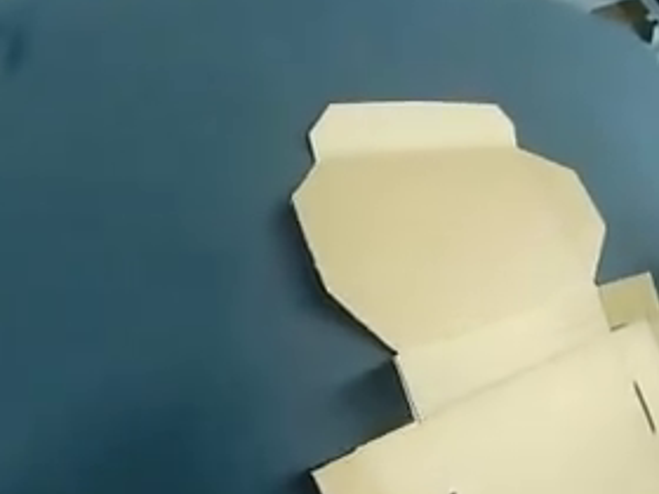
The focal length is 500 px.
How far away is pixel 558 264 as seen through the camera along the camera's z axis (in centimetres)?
35.5

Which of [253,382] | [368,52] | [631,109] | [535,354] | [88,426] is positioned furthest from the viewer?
[631,109]

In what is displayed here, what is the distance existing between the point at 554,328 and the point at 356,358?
0.154 metres

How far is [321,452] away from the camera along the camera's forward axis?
0.241 m

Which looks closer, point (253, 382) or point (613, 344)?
point (253, 382)

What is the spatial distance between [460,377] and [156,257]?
0.193m

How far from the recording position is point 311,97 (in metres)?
0.360

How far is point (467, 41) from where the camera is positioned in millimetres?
467

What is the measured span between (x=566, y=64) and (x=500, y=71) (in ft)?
0.431

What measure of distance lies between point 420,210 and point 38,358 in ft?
0.833

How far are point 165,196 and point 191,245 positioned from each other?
0.126 feet

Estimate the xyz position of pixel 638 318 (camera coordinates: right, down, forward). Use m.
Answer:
(0.259, 0.051, 0.357)

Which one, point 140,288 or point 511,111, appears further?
point 511,111

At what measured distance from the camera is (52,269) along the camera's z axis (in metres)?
0.249

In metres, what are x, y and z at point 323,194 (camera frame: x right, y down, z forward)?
(-0.005, -0.034, 0.318)

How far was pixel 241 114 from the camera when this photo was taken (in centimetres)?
33.5

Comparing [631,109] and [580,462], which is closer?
[580,462]

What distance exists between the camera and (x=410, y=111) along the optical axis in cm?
36.6

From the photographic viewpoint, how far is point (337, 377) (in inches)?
10.37

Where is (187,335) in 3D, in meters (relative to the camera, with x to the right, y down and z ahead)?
(-0.076, 0.042, 0.253)

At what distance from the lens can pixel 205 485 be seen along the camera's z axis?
0.218m

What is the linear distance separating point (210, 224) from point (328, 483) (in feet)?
0.523

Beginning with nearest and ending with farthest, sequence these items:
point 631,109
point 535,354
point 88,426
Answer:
point 88,426 → point 535,354 → point 631,109
